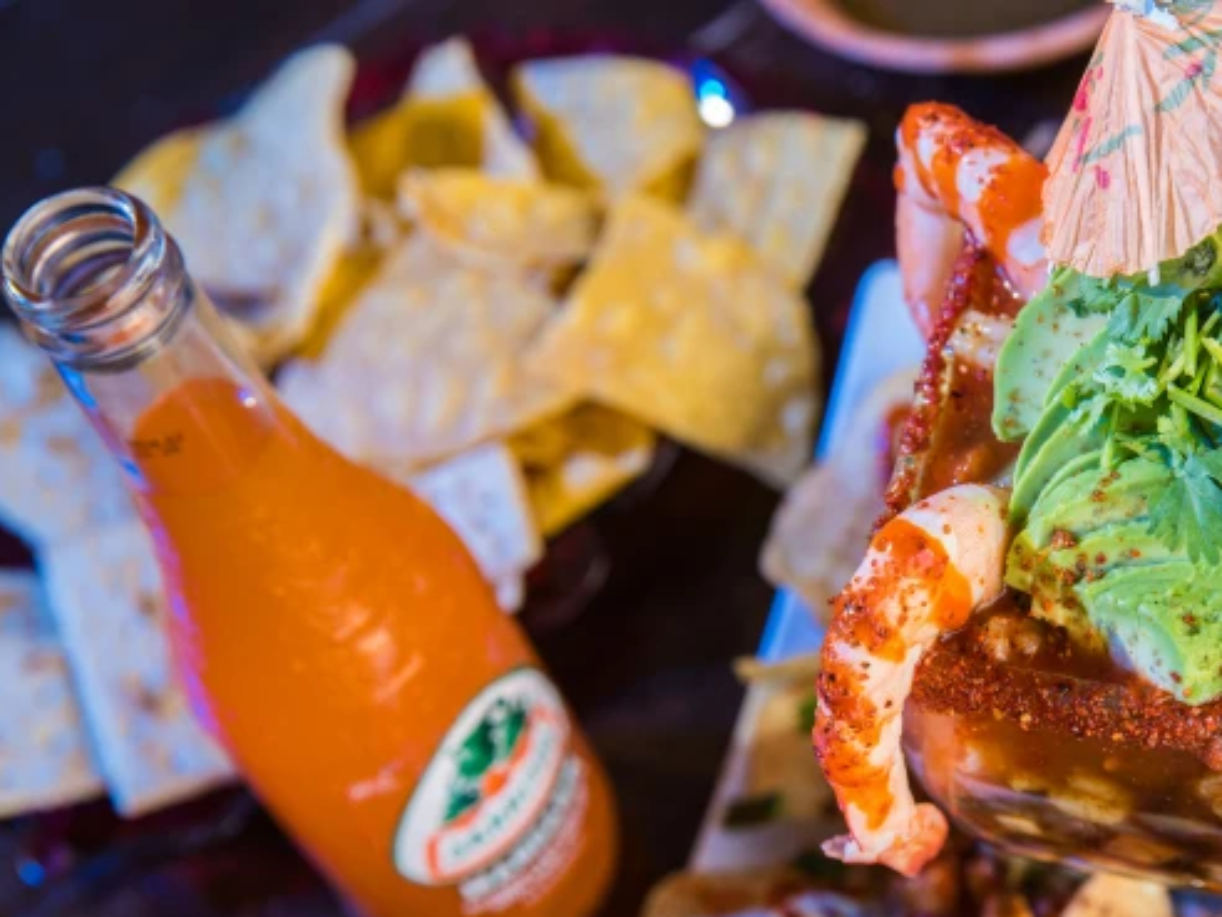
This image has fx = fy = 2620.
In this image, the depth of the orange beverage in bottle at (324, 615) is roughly 48.4 cm.
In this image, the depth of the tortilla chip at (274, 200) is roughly 64.9 cm.
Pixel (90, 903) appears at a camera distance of 59.8 cm.
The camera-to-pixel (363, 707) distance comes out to 49.0 cm.
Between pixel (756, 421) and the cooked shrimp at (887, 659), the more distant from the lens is pixel (756, 421).
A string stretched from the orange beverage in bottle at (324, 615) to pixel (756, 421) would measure 16.0 cm.
